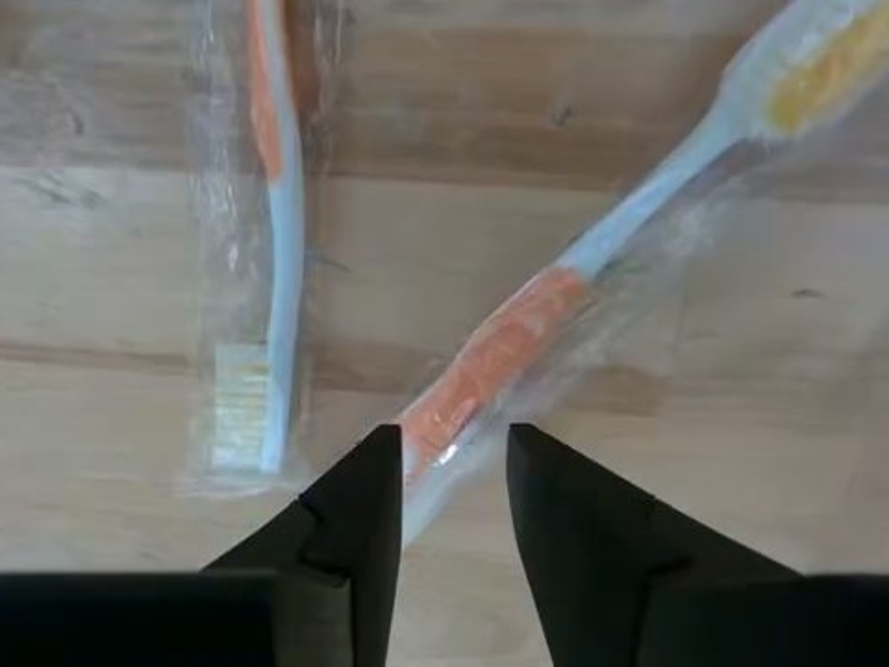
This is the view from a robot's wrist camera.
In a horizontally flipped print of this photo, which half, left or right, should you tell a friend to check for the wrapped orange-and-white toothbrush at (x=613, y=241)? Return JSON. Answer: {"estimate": "left"}
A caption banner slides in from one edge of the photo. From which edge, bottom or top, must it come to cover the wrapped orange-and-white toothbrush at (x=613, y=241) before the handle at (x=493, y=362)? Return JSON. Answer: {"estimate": "top"}
